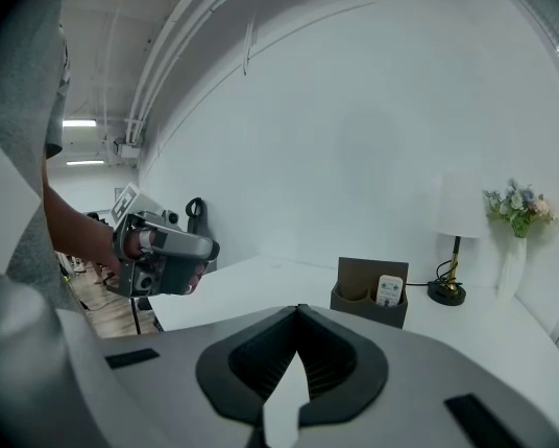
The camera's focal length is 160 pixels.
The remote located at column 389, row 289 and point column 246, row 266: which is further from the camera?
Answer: point column 246, row 266
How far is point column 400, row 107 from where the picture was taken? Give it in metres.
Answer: 0.406
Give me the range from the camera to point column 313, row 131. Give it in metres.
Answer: 0.644
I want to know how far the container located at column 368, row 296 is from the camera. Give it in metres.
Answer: 0.275
